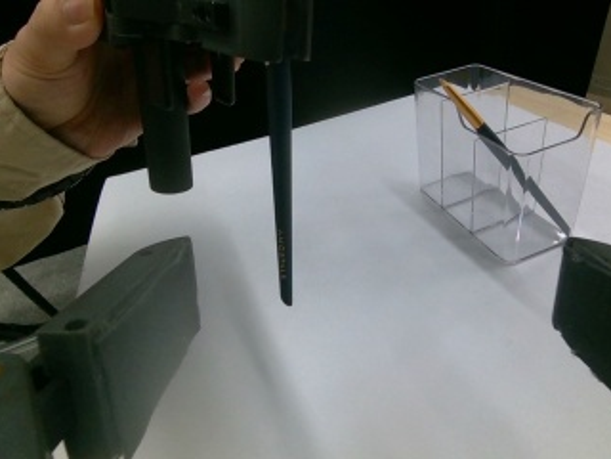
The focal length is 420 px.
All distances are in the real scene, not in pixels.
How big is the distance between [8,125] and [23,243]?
11.4 centimetres

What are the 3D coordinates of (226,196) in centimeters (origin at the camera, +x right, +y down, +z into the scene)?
(-8.1, -3.5, 43.8)

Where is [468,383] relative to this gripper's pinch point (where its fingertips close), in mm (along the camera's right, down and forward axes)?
(70, 76, 104)

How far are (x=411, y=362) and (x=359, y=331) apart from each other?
38 millimetres

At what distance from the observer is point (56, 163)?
234mm

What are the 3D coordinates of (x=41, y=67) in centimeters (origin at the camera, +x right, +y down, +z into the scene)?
(-11.9, -7.3, 19.7)

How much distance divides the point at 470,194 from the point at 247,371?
0.636 ft

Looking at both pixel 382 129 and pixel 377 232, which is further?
pixel 382 129

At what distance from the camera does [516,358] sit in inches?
8.67

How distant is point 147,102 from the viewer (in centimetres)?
21.1

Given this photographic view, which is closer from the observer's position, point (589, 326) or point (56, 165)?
point (589, 326)

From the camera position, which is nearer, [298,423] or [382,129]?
[298,423]

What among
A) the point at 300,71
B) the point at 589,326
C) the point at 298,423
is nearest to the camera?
the point at 589,326

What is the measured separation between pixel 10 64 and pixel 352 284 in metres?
0.225

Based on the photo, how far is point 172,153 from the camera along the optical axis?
22.8 centimetres

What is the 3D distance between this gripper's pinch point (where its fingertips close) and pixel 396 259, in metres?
0.201

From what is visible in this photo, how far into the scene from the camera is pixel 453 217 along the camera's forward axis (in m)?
0.330

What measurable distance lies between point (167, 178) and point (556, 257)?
257mm

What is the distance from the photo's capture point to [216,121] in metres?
0.940

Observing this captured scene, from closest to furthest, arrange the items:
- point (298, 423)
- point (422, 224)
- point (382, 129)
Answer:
point (298, 423) < point (422, 224) < point (382, 129)

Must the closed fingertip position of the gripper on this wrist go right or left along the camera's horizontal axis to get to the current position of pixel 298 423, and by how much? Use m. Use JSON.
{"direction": "left", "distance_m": 0.021}

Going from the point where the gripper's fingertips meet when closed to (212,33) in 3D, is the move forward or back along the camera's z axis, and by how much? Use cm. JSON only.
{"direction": "forward", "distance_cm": 3.2}

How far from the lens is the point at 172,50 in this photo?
0.188 meters

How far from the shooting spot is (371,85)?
0.942m

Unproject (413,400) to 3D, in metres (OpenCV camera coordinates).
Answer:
(0.057, 0.090, 0.214)

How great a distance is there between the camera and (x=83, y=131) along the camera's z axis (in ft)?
0.764

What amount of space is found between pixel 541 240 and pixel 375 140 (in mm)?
248
